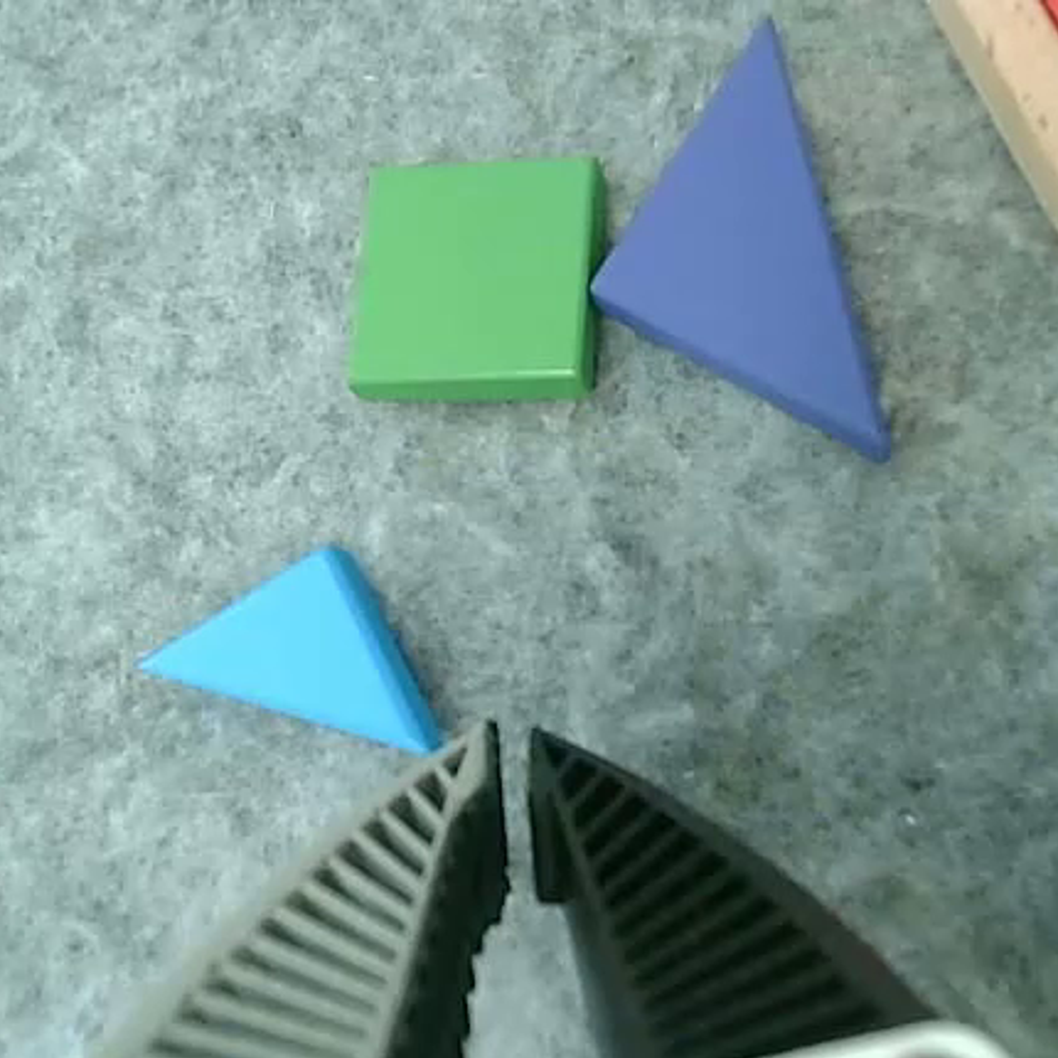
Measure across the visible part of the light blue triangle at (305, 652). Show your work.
True size ≈ 2.4 cm
Edges: (287, 713), (337, 546)
Apparent size = √((337 - 287)² + (713 - 546)²) = 174 px
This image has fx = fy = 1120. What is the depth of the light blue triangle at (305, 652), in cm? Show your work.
Distance = focal length · true size / apparent size = 1120 · 2.4 / 174 = 15.4 cm
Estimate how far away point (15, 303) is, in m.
0.180
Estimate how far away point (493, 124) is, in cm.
17.5
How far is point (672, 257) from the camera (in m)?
0.156
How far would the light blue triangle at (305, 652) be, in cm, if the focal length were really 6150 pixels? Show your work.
Distance = focal length · true size / apparent size = 6150 · 2.4 / 174 = 84.8 cm
